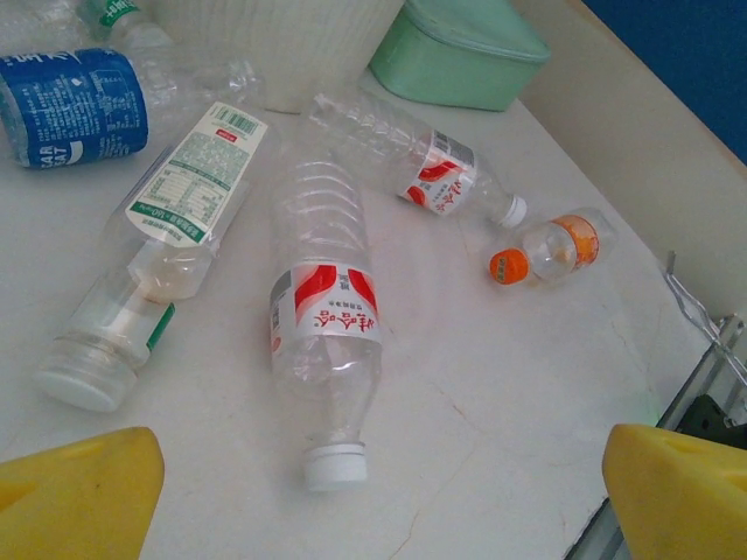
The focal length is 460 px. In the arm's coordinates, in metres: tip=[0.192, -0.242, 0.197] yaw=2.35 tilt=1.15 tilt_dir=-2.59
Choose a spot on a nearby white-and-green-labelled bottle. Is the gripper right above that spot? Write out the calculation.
Nearby white-and-green-labelled bottle: pixel (188, 176)
Where the gripper would land: (217, 552)
Offset right in the picture ≈ -0.063 m
Offset up in the picture ≈ 0.174 m
Picture right, in the arm's axes = (cos(yaw), sin(yaw)) = (cos(2.35), sin(2.35)) = (-0.703, 0.711)
Picture up, in the arm's axes = (-sin(yaw), cos(yaw)) = (-0.711, -0.703)
Move = offset right * picture right + offset up * picture up = -0.063 * (-0.703, 0.711) + 0.174 * (-0.711, -0.703) = (-0.079, -0.167) m
Target = tip + move = (0.192, -0.242) + (-0.079, -0.167) = (0.113, -0.409) m
Length of the move = sqrt((-0.079)^2 + (-0.167)^2) = 0.185 m
Lined up (within 0.02 m)? 0.185 >= 0.02, so no
